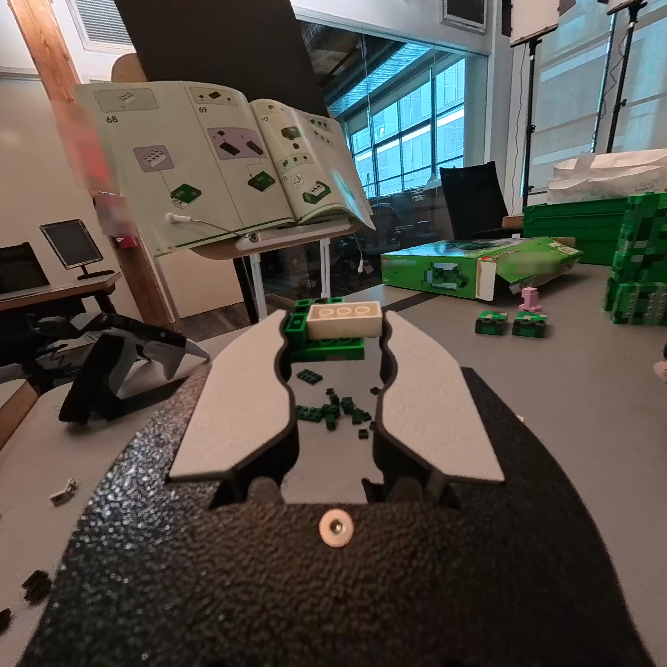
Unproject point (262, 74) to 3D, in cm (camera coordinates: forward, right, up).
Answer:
(40.4, -10.3, 37.4)

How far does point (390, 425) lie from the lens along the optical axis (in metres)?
0.073

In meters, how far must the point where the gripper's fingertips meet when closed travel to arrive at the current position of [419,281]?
0.508

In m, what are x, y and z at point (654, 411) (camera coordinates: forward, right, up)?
(0.213, 0.245, -0.059)

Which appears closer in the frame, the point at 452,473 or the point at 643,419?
the point at 452,473

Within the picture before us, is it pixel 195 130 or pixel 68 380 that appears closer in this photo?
pixel 195 130

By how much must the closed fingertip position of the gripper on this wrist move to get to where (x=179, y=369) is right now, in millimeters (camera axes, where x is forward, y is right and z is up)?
(275, -231, -63)

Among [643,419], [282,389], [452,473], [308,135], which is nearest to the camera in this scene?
[452,473]

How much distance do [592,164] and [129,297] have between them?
3.626 metres

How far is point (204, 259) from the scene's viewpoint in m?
3.505

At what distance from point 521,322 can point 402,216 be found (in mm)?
3960

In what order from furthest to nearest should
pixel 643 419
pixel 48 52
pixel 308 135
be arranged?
pixel 48 52
pixel 308 135
pixel 643 419

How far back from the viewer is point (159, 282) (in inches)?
129.40

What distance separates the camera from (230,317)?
3.243 meters

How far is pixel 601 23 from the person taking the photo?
277.8 cm

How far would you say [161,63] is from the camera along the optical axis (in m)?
0.319

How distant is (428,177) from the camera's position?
462.0 cm

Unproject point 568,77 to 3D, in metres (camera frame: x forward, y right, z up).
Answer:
(3.094, 2.602, 2.832)

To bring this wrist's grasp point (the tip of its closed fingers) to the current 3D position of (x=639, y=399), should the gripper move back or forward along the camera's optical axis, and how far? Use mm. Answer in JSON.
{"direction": "forward", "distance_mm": 83}

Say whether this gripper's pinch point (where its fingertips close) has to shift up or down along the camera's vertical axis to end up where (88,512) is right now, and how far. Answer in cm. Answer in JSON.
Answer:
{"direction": "down", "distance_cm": 4.4}

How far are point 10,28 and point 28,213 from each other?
1.415 m

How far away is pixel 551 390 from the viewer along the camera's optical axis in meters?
0.252

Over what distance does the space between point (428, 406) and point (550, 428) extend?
0.201 metres

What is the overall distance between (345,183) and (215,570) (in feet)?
1.667

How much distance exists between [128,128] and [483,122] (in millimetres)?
4793

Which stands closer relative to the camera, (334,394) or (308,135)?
(334,394)

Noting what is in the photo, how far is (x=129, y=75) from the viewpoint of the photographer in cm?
30.5
